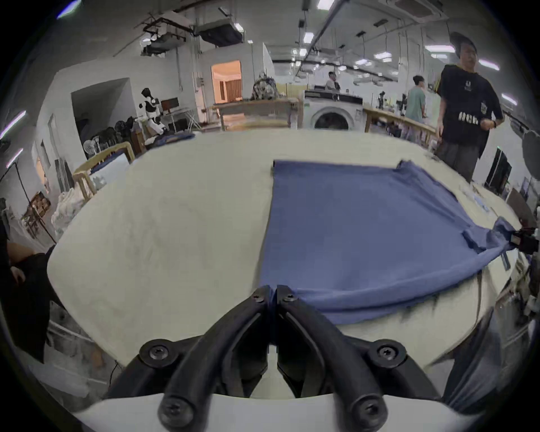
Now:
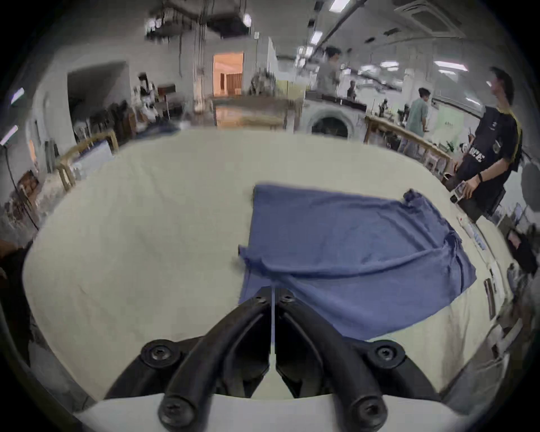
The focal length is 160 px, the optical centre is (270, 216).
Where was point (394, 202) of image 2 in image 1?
[388, 172]
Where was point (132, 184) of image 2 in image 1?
[164, 175]
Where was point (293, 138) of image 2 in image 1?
[298, 133]
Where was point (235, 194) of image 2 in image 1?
[256, 173]
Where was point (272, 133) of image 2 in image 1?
[277, 131]
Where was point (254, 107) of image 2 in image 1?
[257, 109]
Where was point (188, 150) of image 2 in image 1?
[209, 148]
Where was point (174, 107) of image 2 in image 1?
[179, 119]
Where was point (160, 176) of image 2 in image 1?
[189, 167]
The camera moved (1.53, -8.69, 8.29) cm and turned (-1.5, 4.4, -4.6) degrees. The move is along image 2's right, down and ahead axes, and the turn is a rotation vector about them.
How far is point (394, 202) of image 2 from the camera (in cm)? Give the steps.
Match in image 1: (388, 172)
Lens distortion: too large to triangulate
Depth ≈ 36.0 cm
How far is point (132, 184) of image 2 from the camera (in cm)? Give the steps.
Match in image 1: (164, 175)
Lens distortion: too large to triangulate
Depth ≈ 33.4 cm
